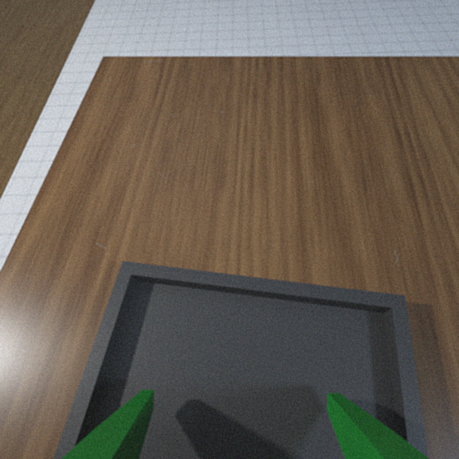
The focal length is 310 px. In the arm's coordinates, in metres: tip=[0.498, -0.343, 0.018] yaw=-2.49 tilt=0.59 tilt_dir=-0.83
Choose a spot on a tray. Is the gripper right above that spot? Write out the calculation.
Tray: pixel (246, 364)
Where the gripper would land: (241, 400)
Error right in the image ≈ 0.003 m
Error up in the image ≈ 0.017 m
Image right, in the arm's axes = (cos(yaw), sin(yaw)) = (cos(-2.49), sin(-2.49)) = (-0.795, -0.606)
Image up, in the arm's axes = (-sin(yaw), cos(yaw)) = (0.606, -0.795)
Move = error right × image right + error up × image up = 0.003 × (-0.795, -0.606) + 0.017 × (0.606, -0.795) = (0.008, -0.015) m
New position = tip + move = (0.498, -0.343) + (0.008, -0.015) = (0.506, -0.358) m
Length of the move = √(0.008² + (-0.015)²) = 0.017 m
Lined up (within 0.02 m)? 0.017 < 0.02, so yes
